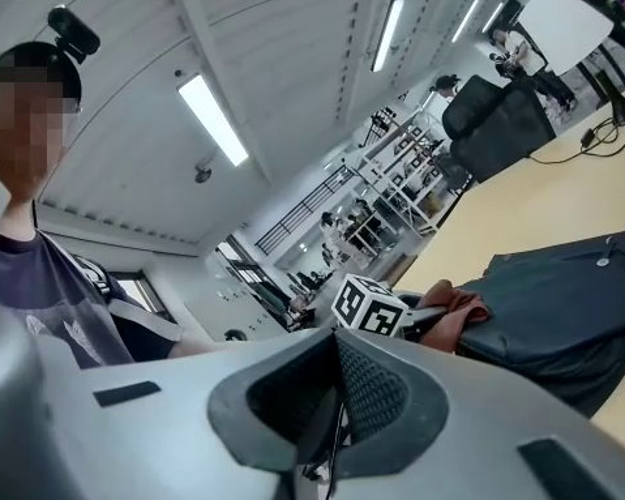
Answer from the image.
which of the surface at column 257, row 196 and the surface at column 418, row 210 does the camera see from farther away
Answer:
the surface at column 257, row 196
What's the depth to the cloth at column 457, row 303? A rough figure will do.
Answer:
around 0.3 m
What's the range from the camera to the surface at column 285, row 59? A rough figure will do.
Answer:
around 1.6 m
What depth does the camera see the surface at column 252, row 187 at? A rough figure will do.
Answer:
around 3.4 m
Distance, the surface at column 285, row 59 to the cloth at column 457, row 303? A rough figure will do.
Answer:
around 2.6 m
What distance separates the surface at column 375, row 182 from the camera? A rough figure will do.
Answer:
around 3.4 m
Measured from the camera, is the surface at column 238, row 127 farther than the surface at column 495, row 180?
Answer:
yes
